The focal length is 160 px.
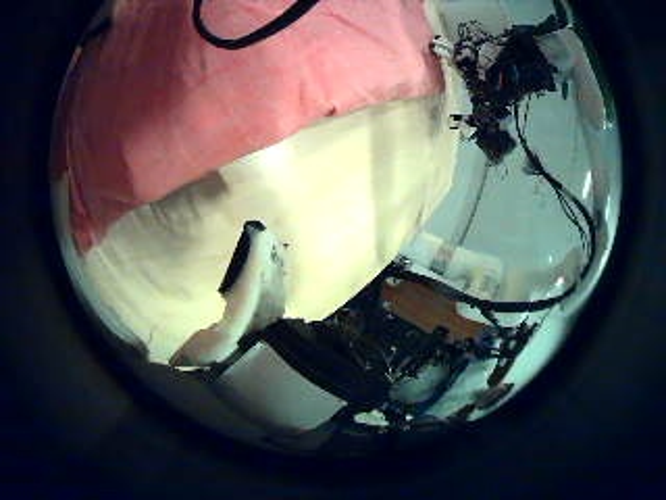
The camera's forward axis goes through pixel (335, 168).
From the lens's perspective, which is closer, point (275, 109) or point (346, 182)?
point (275, 109)

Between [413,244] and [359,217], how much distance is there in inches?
12.09

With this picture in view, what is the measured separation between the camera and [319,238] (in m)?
0.156

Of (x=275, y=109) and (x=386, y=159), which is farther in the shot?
(x=386, y=159)

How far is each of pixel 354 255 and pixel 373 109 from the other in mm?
196

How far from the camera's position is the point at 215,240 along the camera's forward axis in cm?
9.0

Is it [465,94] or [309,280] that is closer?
[309,280]

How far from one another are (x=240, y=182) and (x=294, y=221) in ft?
0.193

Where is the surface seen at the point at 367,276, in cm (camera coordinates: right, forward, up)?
(6.0, 25.9, -20.3)

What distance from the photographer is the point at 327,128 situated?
0.438 feet

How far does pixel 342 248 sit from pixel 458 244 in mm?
1424

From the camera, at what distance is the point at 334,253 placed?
17.8 cm

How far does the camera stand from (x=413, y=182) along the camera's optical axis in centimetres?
27.8

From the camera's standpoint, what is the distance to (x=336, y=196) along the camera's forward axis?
0.158m

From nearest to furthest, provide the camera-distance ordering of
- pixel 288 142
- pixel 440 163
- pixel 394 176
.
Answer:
pixel 288 142, pixel 394 176, pixel 440 163

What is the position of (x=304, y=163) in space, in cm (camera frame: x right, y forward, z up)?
(-2.5, 12.7, 0.4)

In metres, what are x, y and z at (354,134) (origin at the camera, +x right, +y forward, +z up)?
(0.019, 0.155, 0.034)

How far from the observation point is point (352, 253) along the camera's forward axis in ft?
0.669

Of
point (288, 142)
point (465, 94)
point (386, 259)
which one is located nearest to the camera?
point (288, 142)

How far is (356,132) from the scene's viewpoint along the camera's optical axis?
0.513ft

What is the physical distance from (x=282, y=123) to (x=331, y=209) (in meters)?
0.107

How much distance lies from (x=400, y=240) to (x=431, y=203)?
0.184 metres

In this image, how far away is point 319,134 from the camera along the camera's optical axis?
129 millimetres
